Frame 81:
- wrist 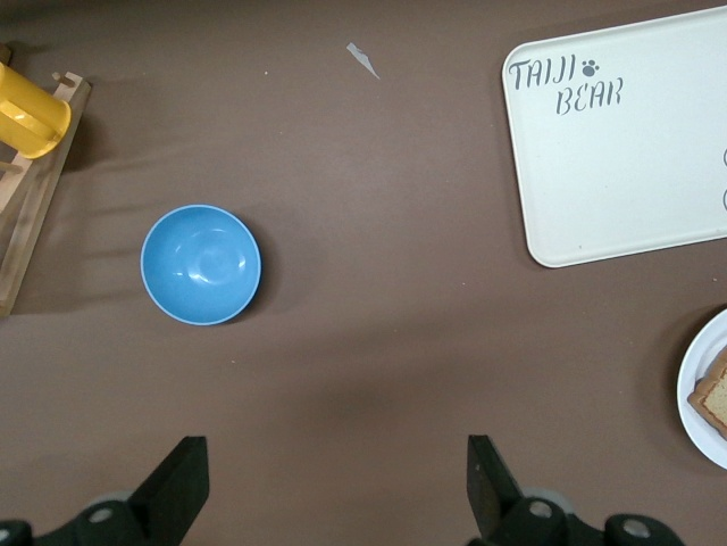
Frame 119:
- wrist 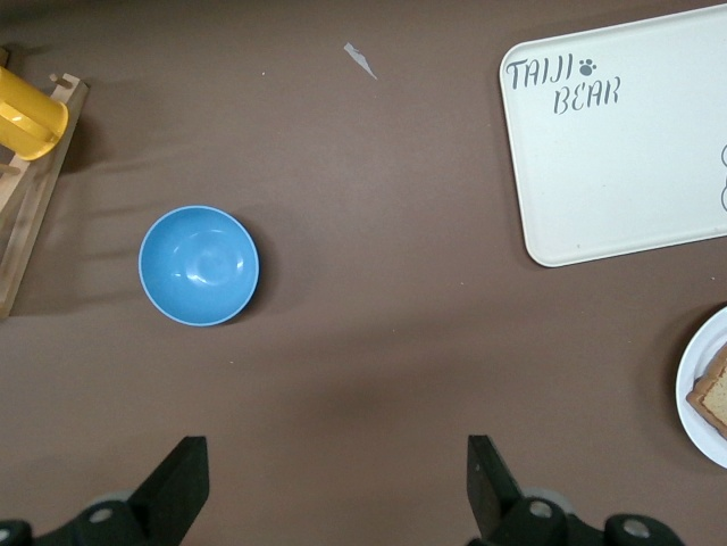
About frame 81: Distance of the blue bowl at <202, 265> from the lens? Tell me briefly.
Maybe 52.5 cm.
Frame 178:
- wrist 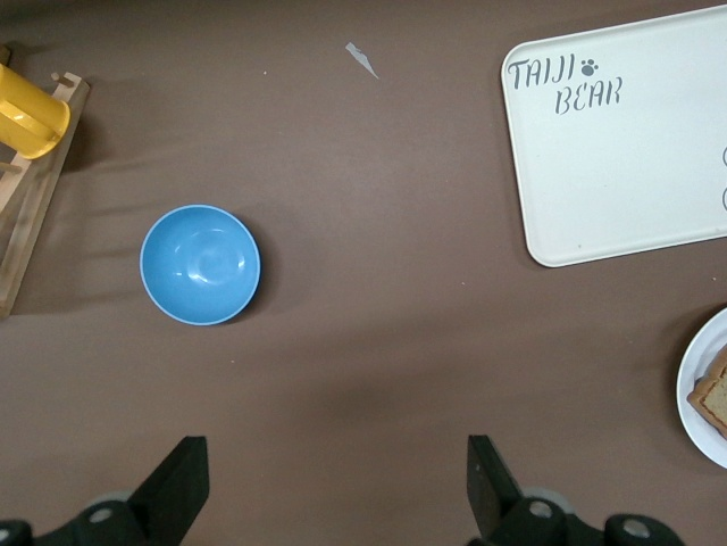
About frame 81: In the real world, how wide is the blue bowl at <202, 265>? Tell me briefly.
13.2 cm, roughly.
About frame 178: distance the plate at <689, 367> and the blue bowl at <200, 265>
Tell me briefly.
I'd say 59.5 cm.
